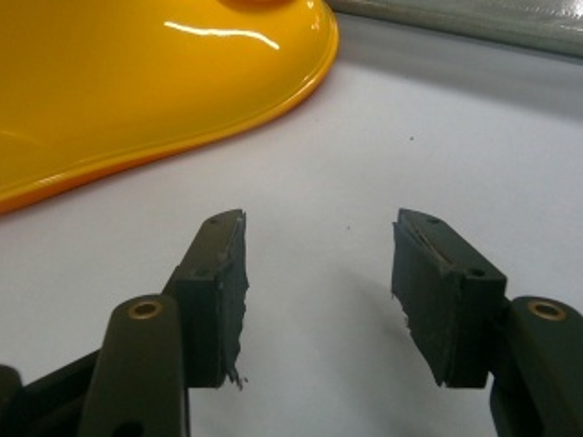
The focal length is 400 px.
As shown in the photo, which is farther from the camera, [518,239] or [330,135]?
[330,135]

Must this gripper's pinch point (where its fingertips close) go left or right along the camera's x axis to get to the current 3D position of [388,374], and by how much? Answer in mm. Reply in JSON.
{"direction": "right", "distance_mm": 20}

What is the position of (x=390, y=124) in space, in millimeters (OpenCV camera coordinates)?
(42, -40, 168)

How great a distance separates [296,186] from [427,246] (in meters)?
0.08

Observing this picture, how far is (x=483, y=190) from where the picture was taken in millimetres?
143

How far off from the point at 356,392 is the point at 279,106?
0.12 m

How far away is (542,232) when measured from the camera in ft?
0.43

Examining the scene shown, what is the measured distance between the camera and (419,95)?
176 millimetres

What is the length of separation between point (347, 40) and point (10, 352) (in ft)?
0.66

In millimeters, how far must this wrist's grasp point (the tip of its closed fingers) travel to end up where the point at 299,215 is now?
35

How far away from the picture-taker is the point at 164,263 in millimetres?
142

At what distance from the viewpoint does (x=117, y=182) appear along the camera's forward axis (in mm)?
169

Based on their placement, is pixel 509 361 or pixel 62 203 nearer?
pixel 509 361

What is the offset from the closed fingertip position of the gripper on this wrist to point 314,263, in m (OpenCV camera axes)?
(0.000, 0.009, 0.022)

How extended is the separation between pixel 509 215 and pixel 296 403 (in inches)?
3.68

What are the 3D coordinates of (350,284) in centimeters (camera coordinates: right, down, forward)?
(1.9, 2.1, 12.8)

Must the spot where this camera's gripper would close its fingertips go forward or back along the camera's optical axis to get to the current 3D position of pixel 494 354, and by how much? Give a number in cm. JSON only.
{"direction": "back", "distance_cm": 4.3}

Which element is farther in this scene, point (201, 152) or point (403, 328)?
point (201, 152)

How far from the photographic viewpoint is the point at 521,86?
0.17 meters

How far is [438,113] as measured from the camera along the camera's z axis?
6.61 inches

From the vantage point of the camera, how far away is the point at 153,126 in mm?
174

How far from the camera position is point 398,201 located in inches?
5.72

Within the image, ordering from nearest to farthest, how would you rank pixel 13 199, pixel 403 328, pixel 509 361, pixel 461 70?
1. pixel 509 361
2. pixel 403 328
3. pixel 13 199
4. pixel 461 70

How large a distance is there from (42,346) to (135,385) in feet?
0.34

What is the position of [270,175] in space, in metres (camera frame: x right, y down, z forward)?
(-0.008, -0.017, 0.160)

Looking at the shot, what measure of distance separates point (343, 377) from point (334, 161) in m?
0.08

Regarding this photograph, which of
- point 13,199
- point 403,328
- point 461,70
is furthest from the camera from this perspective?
point 461,70
